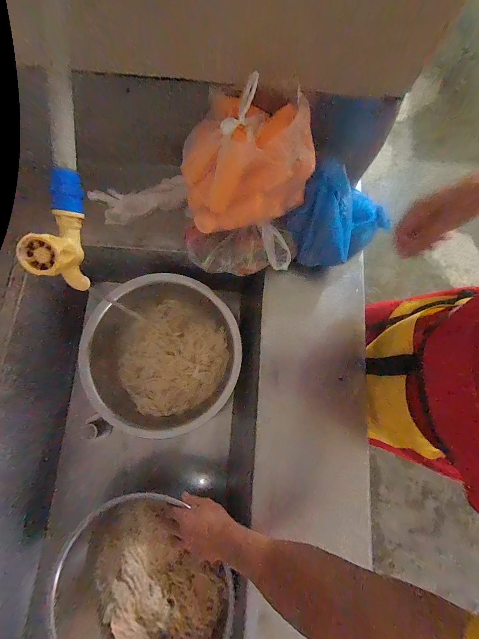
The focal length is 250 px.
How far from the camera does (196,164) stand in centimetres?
36.1

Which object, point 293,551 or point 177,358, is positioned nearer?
point 293,551

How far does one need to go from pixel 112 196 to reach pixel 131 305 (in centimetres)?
23.7

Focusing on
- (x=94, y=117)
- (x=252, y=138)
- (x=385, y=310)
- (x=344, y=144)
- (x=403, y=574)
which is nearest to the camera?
(x=252, y=138)

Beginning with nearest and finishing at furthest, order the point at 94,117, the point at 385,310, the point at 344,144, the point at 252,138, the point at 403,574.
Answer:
the point at 252,138, the point at 403,574, the point at 94,117, the point at 344,144, the point at 385,310

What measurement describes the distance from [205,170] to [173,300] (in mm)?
332

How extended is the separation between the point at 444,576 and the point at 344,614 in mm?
223

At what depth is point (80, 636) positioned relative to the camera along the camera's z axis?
469 mm

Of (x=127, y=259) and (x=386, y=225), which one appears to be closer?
(x=386, y=225)

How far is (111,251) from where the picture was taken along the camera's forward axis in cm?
52.0

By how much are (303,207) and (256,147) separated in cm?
13.6

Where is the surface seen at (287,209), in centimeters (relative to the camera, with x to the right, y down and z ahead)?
(8.2, -18.8, 42.3)

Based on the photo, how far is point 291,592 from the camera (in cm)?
31.9

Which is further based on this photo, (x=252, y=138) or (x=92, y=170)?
(x=92, y=170)

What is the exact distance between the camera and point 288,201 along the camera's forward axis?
415mm

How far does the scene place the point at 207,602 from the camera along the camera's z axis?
1.484 ft

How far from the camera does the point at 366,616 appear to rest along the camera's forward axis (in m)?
0.276

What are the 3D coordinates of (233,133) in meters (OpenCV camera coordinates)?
(-0.008, -0.246, 0.327)

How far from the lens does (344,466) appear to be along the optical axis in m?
0.543

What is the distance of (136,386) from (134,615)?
1.352ft

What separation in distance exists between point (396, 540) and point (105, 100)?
890mm

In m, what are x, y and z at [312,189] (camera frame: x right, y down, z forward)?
(0.123, -0.218, 0.414)

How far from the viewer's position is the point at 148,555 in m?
0.508
